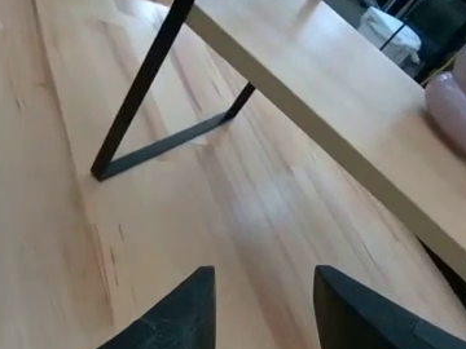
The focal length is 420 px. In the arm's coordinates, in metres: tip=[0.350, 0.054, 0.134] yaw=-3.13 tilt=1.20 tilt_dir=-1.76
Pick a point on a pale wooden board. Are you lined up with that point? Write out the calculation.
Pale wooden board: at (326, 76)
Where the gripper would land, going straight down: below the picture
Gap right in the picture: about 0.055 m
Gap up in the picture: about 0.170 m
Picture right, in the arm's axes = (cos(yaw), sin(yaw)) = (cos(-3.13), sin(-3.13)) = (-1.000, -0.012)
Picture up, in the arm's axes = (-sin(yaw), cos(yaw)) = (0.012, -1.000)
Move = gap right * picture right + gap up * picture up = 0.055 * (-1.000, -0.012) + 0.170 * (0.012, -1.000) = (-0.053, -0.171) m
Target = tip + move = (0.350, 0.054) + (-0.053, -0.171) = (0.297, -0.117) m
Length of the move = sqrt((-0.053)^2 + (-0.171)^2) = 0.179 m
Lined up (within 0.02 m)? 0.179 >= 0.02, so no
